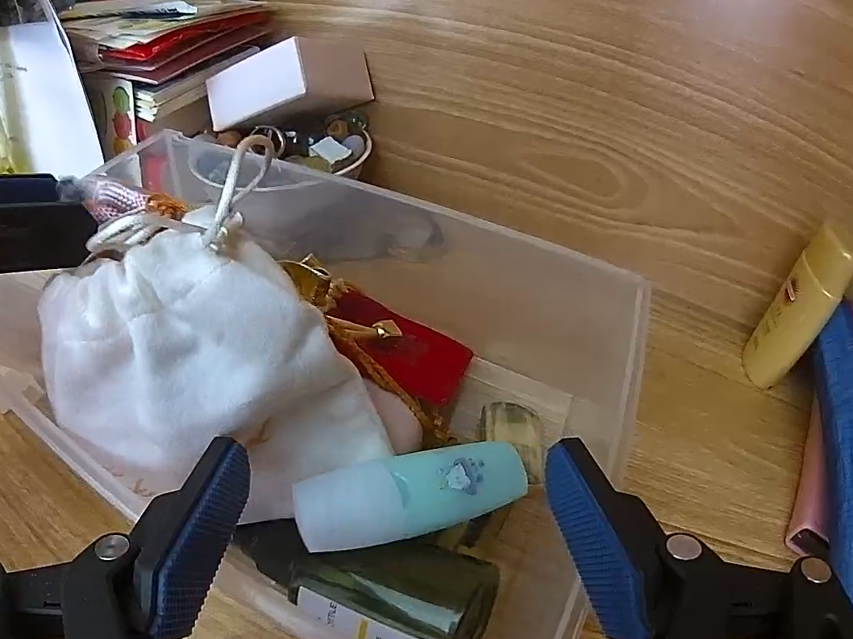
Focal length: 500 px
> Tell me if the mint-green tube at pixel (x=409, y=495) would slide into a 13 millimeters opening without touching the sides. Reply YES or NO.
NO
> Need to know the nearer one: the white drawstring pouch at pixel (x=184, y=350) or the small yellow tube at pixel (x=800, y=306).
The white drawstring pouch is closer.
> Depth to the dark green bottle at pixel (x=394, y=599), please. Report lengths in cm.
Roughly 11.9 centimeters from the viewpoint.
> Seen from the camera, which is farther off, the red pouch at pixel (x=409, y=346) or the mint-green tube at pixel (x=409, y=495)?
the red pouch
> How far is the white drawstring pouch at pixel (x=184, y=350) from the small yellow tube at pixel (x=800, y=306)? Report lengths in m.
About 0.273 meters, straight-line.
